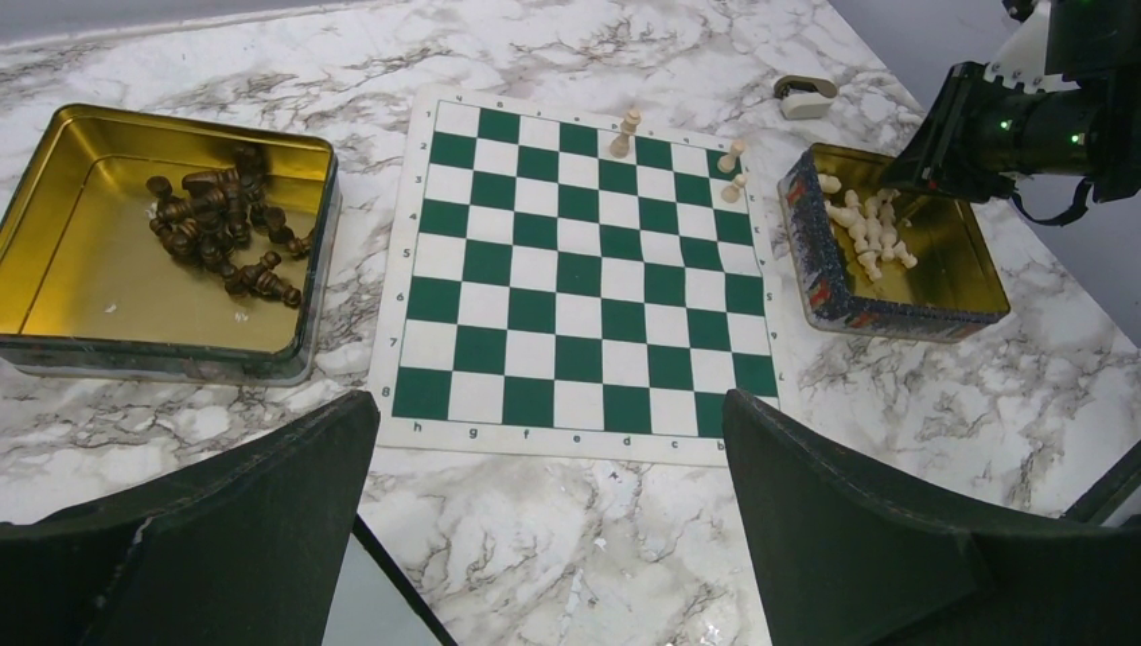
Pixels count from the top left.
Would the board at pixel [580, 302] go between two walls 64 cm apart? Write 1 for yes and 0 for no.
=> 1
